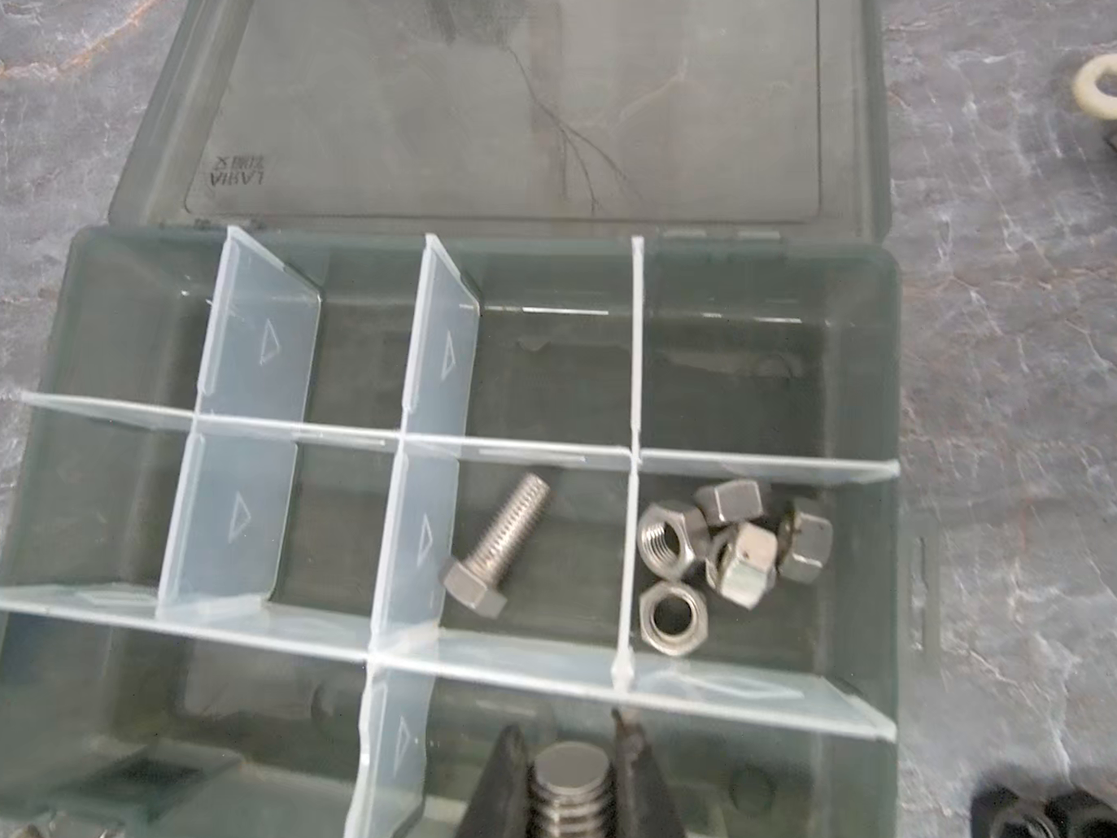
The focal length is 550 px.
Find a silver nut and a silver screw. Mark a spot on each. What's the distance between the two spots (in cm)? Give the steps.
Silver nut: at (673, 530), depth ≈ 19.9 cm
Silver screw: at (472, 578), depth ≈ 19.5 cm
Gap in the image plane ≈ 7.3 cm
Depth gap = 19.9 - 19.5 = 0.4 cm
Total distance = sqrt(gap in the image plane^2 + depth gap^2) = sqrt(7.3^2 + 0.4^2) = 7.3 cm
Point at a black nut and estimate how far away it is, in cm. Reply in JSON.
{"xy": [1014, 832], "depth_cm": 17.7}
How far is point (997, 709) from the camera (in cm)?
18.9
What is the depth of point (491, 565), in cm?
20.0
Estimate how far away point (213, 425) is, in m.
0.183
